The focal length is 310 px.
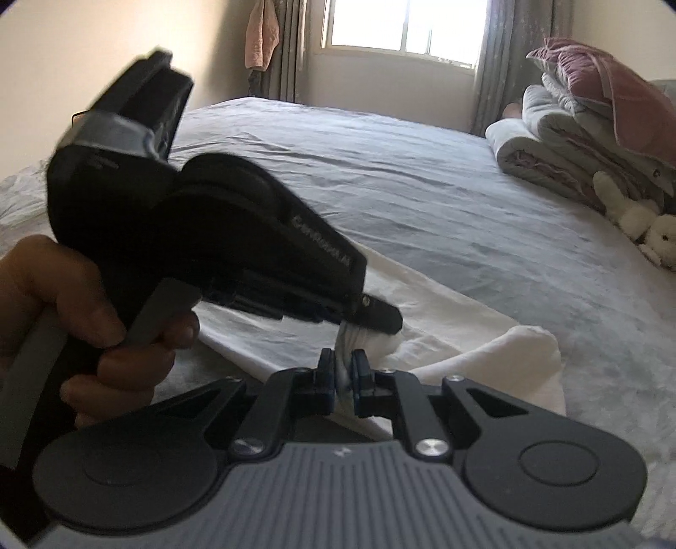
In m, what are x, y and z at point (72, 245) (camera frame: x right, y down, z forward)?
(-0.101, -0.012, 0.085)

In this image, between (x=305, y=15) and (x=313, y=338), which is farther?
(x=305, y=15)

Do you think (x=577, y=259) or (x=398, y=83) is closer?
(x=577, y=259)

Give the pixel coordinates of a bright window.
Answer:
(401, 30)

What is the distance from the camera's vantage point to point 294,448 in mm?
57

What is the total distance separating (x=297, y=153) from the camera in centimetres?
63.4

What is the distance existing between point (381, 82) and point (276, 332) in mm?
2684

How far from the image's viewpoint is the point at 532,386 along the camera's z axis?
0.476 feet

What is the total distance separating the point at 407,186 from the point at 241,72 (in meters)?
2.63

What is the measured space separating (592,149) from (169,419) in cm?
98.3

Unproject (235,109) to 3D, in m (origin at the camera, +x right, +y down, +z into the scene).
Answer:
(-0.517, -0.835, 1.320)

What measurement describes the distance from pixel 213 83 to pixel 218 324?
2626 mm

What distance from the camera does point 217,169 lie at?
85mm

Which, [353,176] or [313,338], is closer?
[313,338]

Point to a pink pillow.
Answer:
[608, 88]

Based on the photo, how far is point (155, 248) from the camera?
96 millimetres

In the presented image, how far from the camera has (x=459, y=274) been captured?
0.999 feet

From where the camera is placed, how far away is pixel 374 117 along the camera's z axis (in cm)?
139.3

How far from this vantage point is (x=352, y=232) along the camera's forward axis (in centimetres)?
35.4

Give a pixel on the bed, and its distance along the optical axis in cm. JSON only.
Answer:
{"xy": [422, 182], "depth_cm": 55.8}
